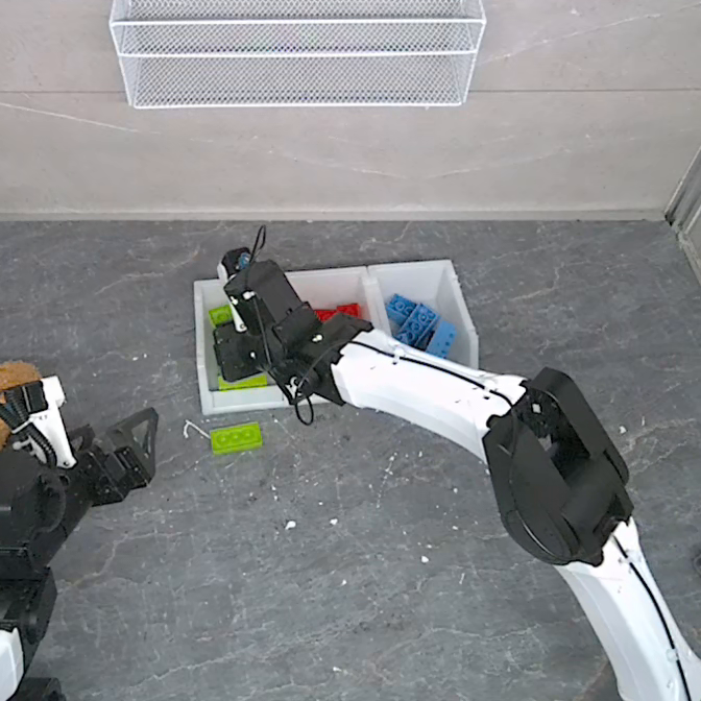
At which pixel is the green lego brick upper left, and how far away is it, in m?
(249, 436), 0.978 m
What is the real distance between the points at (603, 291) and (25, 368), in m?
0.836
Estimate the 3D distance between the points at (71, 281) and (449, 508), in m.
0.635
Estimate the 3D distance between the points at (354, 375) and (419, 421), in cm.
7.3
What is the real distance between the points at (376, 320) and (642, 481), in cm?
38.5
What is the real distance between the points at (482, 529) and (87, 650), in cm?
46.8
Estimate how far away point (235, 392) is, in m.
0.991
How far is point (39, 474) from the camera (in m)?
0.652
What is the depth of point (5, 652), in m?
0.574
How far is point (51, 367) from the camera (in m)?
1.046
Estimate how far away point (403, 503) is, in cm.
93.2
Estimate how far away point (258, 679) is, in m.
0.801
